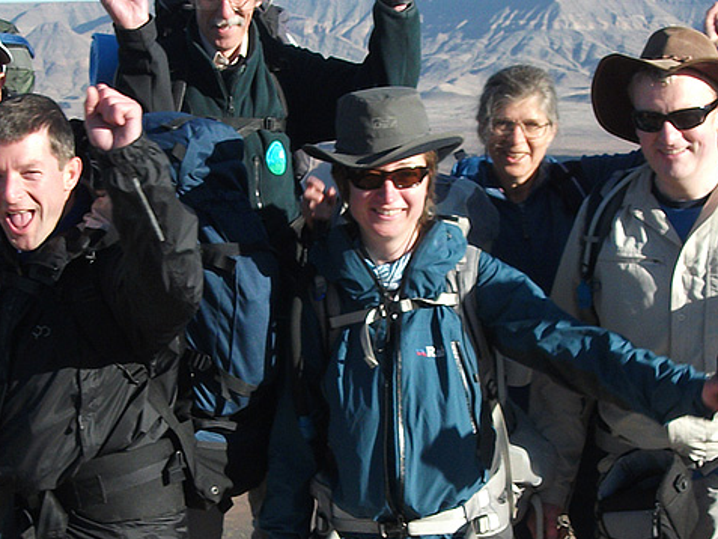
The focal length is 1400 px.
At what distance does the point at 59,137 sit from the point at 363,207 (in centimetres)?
69

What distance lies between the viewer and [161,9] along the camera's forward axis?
445cm

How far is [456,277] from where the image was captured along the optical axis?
10.5ft

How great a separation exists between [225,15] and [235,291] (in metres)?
1.25

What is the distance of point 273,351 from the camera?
131 inches

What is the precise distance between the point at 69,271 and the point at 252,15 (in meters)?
1.53

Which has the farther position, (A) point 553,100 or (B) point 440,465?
(A) point 553,100

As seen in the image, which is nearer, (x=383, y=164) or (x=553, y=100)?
(x=383, y=164)

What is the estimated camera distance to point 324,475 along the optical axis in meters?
3.20

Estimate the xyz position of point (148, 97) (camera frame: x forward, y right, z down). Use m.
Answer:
(4.09, -0.61, -0.49)

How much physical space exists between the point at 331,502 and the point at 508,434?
451 mm

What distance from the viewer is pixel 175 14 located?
4.41m

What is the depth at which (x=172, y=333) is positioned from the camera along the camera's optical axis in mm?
3019

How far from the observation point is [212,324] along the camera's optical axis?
330 centimetres

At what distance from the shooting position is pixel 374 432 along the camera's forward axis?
3072mm

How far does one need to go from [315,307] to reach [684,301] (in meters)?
0.83

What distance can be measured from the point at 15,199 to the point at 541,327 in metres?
1.18

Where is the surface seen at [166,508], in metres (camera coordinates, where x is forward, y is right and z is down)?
(3.15, -0.44, 0.54)

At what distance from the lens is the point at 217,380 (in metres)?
3.31

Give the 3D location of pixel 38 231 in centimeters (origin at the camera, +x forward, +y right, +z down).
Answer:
(312, -71, -8)
